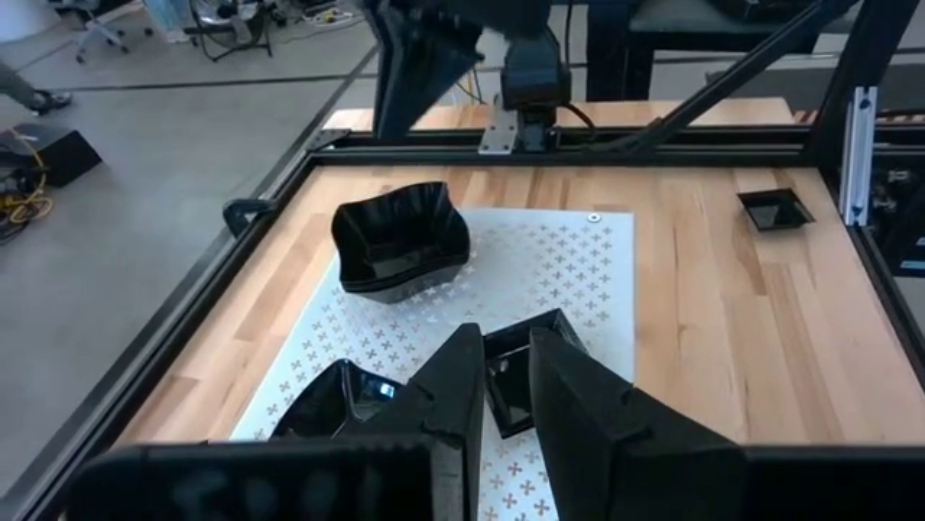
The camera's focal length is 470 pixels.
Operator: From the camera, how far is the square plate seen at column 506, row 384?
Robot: 26.2 centimeters.
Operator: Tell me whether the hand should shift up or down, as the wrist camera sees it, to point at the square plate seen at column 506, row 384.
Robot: Down.
